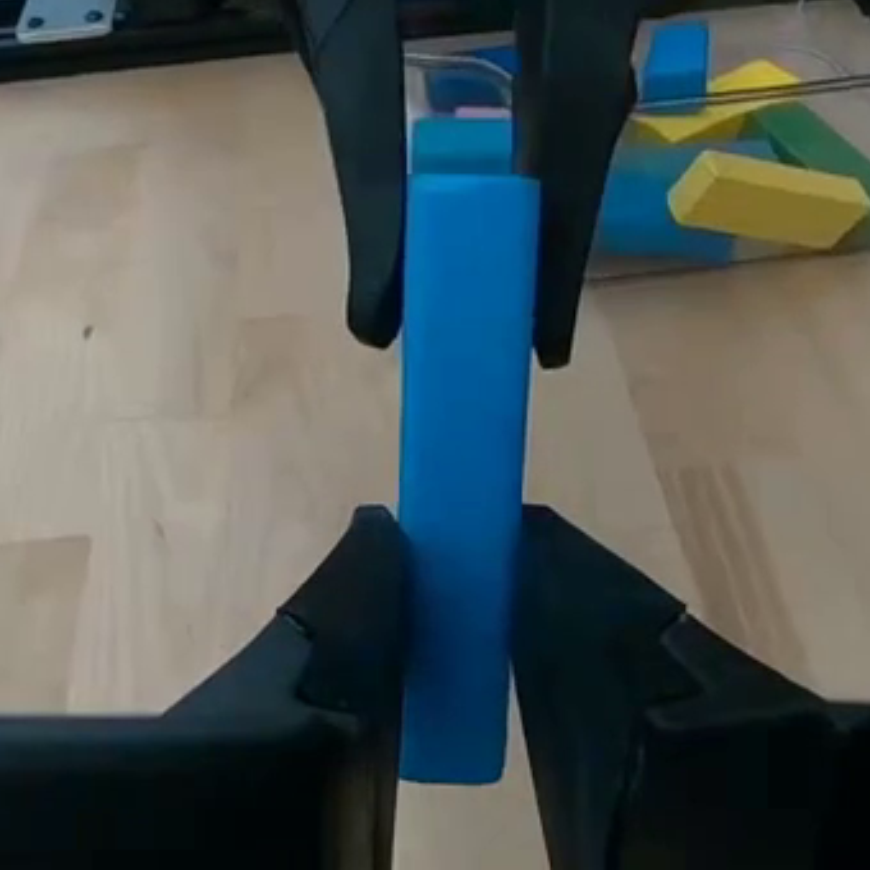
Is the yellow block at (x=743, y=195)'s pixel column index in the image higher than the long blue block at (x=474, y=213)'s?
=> Yes.
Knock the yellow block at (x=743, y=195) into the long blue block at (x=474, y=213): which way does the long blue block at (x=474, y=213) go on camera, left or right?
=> Left.
